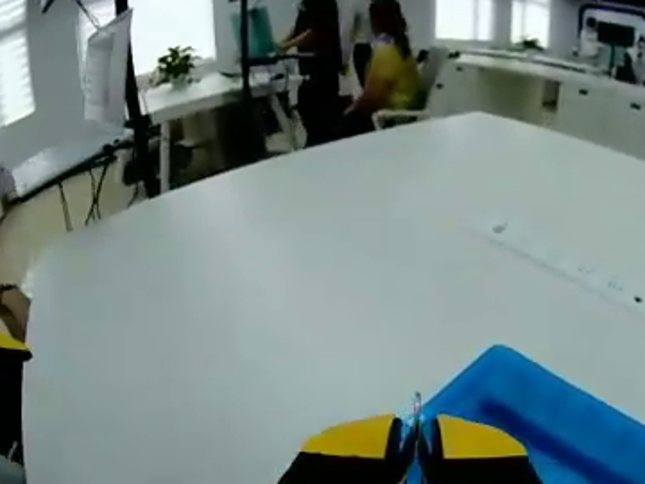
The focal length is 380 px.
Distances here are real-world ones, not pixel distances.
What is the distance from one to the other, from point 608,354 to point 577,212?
292 millimetres

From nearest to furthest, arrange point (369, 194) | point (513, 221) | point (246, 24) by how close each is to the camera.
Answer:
1. point (513, 221)
2. point (369, 194)
3. point (246, 24)

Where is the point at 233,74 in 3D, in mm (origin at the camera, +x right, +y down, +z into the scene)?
(-713, -1217, 2588)

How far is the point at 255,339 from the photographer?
0.343m

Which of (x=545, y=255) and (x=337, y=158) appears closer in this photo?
(x=545, y=255)

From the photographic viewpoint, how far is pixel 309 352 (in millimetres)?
324

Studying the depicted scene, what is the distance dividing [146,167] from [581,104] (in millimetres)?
2487

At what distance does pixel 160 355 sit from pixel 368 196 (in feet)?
1.244

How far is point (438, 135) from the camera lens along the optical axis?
0.832 meters

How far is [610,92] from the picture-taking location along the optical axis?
1.736 metres

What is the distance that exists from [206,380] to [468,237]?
1.129 ft

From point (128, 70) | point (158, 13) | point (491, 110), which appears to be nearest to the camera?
point (128, 70)

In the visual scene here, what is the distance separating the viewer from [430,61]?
6.072ft

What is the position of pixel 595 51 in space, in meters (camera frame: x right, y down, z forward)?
(3.559, -2.661, 3.667)

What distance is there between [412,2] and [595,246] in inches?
155.76

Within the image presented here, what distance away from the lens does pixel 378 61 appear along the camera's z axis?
1856mm

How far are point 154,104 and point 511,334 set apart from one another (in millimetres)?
2192

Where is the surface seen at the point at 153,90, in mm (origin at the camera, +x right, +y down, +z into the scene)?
(-1437, -1176, 2697)

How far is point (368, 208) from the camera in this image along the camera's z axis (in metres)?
0.540

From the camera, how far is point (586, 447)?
0.181 meters

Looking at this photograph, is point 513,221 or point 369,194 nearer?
point 513,221

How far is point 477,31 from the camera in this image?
4.910 m

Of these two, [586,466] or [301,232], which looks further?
[301,232]
